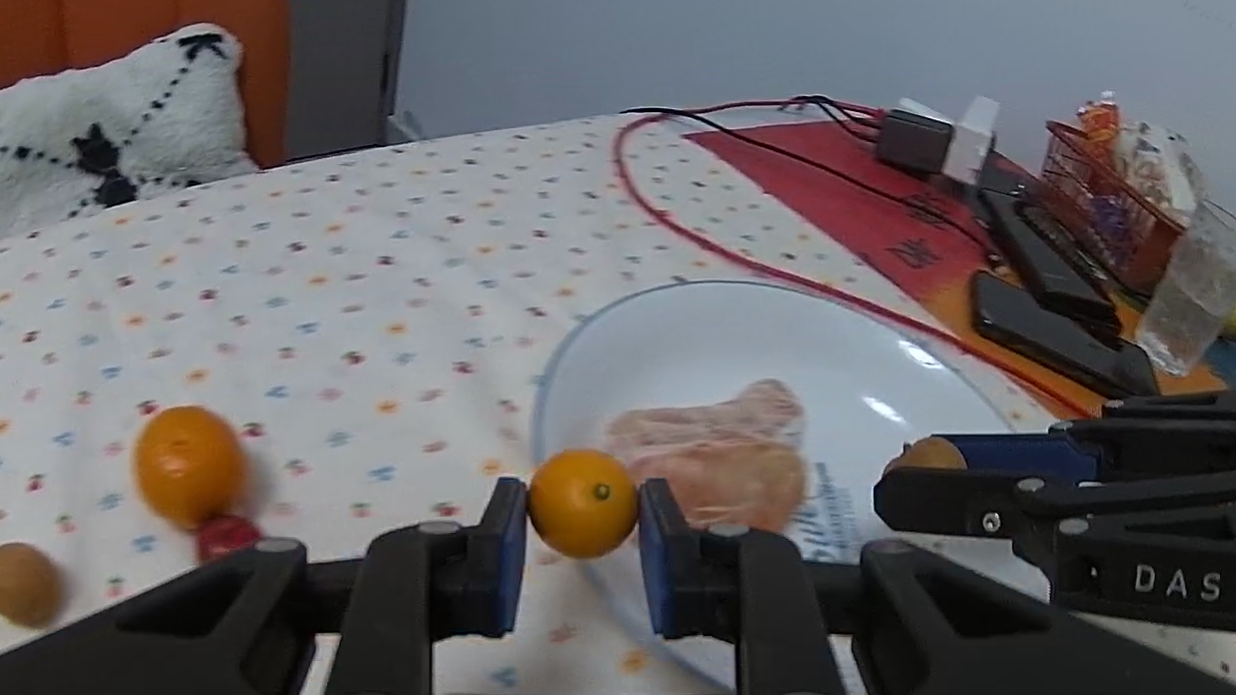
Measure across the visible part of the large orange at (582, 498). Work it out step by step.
True size ≈ 2.3 cm
Edge pixels: (582, 450), (582, 558)
Apparent size = 558 - 450 = 108 px
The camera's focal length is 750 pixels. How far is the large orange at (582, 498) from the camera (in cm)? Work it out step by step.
Depth = focal length * true size / apparent size = 750 * 2.3 / 108 = 16.0 cm
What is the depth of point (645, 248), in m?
0.413
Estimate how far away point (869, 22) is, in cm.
89.2
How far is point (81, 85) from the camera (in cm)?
55.2
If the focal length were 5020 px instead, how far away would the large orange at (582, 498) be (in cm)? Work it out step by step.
Depth = focal length * true size / apparent size = 5020 * 2.3 / 108 = 106.9 cm
